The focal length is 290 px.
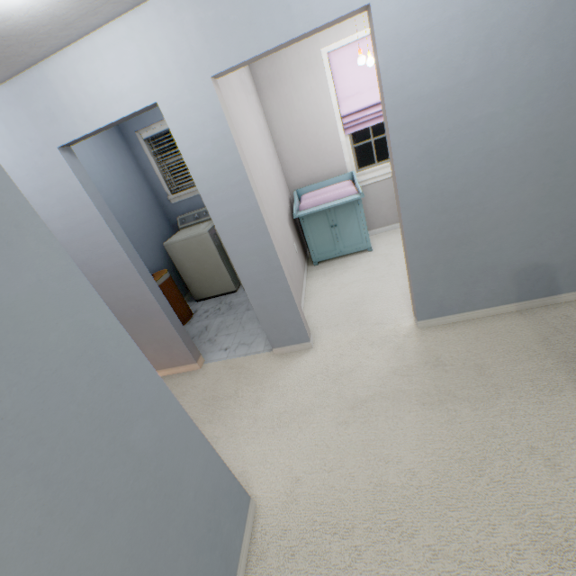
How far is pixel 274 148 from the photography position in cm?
374

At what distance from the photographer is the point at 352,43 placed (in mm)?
3240

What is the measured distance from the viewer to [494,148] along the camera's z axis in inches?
66.4

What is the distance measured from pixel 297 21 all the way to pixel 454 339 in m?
2.24

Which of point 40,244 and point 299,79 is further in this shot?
point 299,79

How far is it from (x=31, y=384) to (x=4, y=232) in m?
0.40

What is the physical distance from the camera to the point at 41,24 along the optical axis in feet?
4.51

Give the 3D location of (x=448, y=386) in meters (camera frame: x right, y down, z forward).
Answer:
(1.04, 0.64, 1.86)

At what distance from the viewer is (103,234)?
2227 millimetres

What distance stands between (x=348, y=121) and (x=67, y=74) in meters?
2.90

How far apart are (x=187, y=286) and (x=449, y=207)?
3.46 m

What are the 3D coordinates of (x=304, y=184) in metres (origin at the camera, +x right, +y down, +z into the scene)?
(0.23, -1.45, 4.03)

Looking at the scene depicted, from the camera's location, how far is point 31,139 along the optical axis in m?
1.92

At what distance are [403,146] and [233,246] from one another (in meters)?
1.30

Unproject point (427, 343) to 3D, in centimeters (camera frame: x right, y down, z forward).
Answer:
(108, 43, 222)

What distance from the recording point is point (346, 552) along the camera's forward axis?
133 cm

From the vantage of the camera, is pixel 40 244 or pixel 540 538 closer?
pixel 40 244

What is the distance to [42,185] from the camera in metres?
2.07

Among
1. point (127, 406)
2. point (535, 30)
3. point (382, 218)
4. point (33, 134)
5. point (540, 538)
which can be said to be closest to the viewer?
point (127, 406)

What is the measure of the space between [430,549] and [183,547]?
1.04 m

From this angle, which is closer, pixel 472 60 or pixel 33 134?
pixel 472 60

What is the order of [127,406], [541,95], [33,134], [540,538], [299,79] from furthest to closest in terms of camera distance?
[299,79], [33,134], [541,95], [540,538], [127,406]

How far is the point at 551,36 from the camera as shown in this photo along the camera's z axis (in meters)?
1.42
